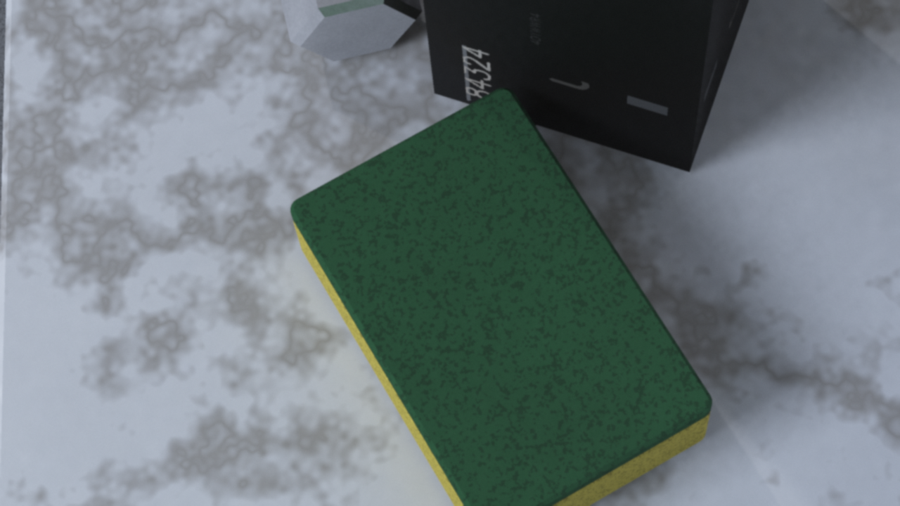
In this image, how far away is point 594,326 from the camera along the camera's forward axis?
582mm

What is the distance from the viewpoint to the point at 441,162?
0.599 meters

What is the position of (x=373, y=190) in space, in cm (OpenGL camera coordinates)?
(-1.9, 1.6, -59.7)

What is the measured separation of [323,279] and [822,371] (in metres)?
0.130

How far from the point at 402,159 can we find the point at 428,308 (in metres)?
0.041

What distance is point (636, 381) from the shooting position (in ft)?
1.892

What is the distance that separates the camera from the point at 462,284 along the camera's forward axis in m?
0.587

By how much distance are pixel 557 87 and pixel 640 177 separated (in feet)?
0.128

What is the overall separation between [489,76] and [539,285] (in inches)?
2.42

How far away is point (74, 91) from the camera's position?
0.642 metres

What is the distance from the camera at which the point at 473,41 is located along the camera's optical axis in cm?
59.6

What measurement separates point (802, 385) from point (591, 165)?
0.081 meters

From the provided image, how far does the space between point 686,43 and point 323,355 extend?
0.428ft

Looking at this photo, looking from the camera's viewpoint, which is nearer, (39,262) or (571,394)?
(571,394)

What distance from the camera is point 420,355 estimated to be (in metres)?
0.581

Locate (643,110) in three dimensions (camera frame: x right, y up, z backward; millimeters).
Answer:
(49, 36, -599)

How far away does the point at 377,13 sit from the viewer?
0.619 m

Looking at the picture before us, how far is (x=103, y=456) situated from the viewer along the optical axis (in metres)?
0.606

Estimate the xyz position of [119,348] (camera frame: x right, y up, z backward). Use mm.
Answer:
(-86, -25, -616)
